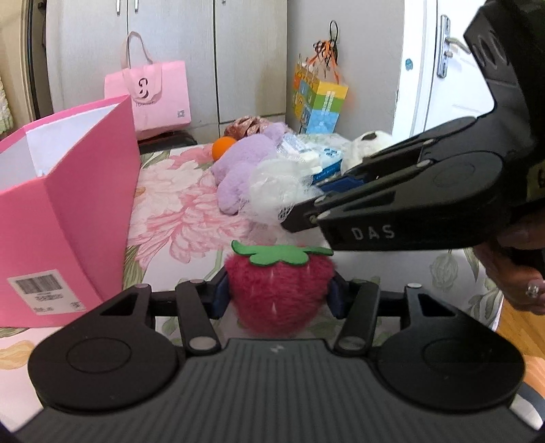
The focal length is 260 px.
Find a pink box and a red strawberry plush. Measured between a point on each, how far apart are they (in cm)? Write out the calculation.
Pink box: at (71, 168), depth ≈ 10.4 cm
Red strawberry plush: at (279, 286), depth ≈ 11.7 cm
Gap in the image plane ≈ 12.8 cm
Depth gap = 11.7 - 10.4 = 1.3 cm
Straight-line distance = √(gap in the image plane² + depth gap²) = √(12.8² + 1.3²) = 12.9 cm
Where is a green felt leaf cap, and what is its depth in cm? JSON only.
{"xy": [262, 256], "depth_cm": 13.3}
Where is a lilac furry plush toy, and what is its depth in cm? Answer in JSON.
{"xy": [231, 171], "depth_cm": 25.2}
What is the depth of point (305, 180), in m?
0.188
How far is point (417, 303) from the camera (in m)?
0.076
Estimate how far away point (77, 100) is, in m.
0.683
